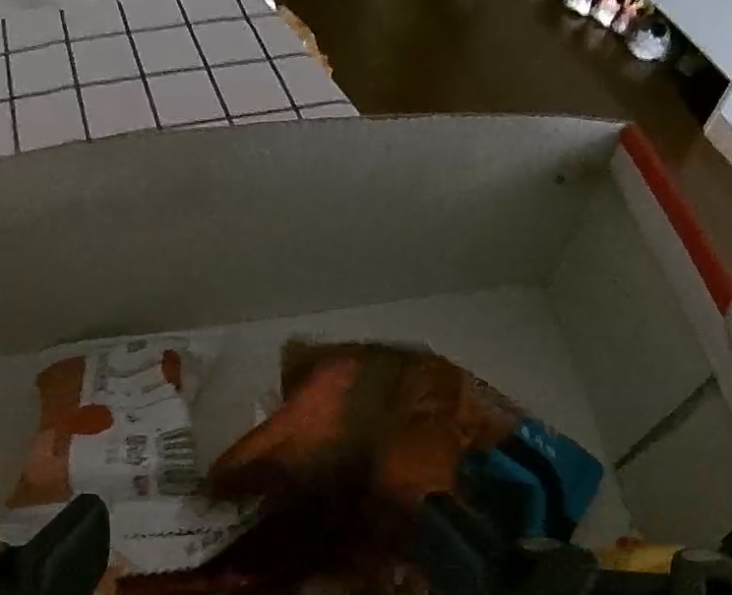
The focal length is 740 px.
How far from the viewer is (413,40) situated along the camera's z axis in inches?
71.78

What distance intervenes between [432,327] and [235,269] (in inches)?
3.84

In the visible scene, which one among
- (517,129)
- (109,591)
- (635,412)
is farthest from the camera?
(635,412)

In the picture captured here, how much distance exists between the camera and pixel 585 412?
32.2 centimetres

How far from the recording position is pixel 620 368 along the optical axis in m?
0.30

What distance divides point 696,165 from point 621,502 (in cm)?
170.7

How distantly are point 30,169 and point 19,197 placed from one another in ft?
0.04

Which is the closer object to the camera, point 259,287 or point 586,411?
point 259,287

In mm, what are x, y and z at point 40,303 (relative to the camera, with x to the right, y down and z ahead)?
(-122, 1, 260)

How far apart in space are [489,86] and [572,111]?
0.22 metres

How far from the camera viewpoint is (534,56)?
190.0 centimetres

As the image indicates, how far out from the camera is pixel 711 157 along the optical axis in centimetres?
180.3

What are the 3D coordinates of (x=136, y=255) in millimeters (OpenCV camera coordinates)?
(-83, -16, 258)

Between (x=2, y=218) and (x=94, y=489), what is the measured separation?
9.4 cm

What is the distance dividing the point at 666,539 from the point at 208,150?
23.1 centimetres

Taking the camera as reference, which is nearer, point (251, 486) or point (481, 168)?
point (251, 486)

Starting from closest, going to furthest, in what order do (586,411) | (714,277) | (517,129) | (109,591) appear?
(109,591) → (714,277) → (517,129) → (586,411)

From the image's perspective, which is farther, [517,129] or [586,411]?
[586,411]

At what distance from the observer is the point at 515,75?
71.81 inches

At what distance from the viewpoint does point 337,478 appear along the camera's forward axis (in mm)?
200

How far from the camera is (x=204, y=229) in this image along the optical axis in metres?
0.26

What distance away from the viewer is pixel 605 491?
30.1cm

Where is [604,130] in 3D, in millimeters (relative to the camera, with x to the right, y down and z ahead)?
(96, -67, 279)
